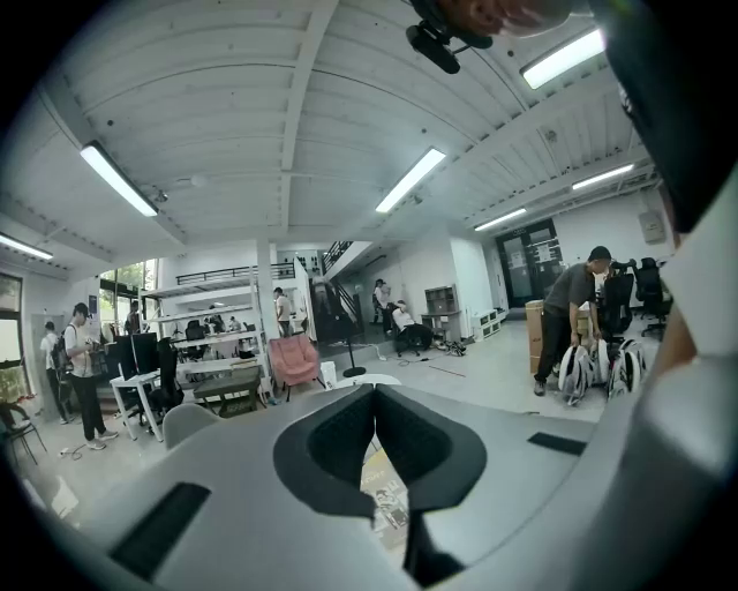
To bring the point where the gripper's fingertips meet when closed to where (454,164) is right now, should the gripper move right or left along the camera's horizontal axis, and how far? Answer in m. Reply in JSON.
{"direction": "right", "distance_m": 1.095}

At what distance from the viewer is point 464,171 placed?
200.7cm

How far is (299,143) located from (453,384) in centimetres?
336.0

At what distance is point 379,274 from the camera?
223.33 inches

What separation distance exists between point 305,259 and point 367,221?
161.06 inches

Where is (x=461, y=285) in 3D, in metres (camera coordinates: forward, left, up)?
(3.764, -2.037, 0.281)

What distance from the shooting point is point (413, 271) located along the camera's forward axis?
15.329 feet

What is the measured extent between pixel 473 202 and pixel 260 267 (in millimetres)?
4255

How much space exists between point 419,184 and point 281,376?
3.565 m

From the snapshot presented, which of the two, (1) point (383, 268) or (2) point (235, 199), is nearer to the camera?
(2) point (235, 199)

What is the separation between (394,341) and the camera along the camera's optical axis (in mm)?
3885

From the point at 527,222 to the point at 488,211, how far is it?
1678 millimetres

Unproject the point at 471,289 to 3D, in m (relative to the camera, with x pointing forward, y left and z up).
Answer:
(3.911, -2.368, 0.212)

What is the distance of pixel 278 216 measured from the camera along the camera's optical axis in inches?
101.51

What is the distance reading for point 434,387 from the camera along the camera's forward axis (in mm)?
2119

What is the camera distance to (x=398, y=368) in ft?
9.646

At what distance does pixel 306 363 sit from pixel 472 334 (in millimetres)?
3569

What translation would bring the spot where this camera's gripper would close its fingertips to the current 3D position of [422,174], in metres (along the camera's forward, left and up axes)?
(1.519, -0.527, 1.388)

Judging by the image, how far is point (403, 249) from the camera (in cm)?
484.6

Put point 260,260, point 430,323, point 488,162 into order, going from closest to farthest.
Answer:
point 488,162 → point 260,260 → point 430,323

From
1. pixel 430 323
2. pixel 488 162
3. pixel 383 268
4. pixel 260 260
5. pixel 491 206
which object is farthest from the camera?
pixel 383 268

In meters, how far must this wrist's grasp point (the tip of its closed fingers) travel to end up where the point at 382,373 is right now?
3.029

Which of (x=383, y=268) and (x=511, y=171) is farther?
(x=383, y=268)

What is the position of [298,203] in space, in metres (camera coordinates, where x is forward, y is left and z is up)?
(2.381, 1.156, 1.452)

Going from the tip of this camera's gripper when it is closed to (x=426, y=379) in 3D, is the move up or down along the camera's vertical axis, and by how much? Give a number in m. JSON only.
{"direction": "down", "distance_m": 1.147}

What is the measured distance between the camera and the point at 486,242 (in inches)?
181.43

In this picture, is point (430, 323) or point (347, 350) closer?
point (347, 350)
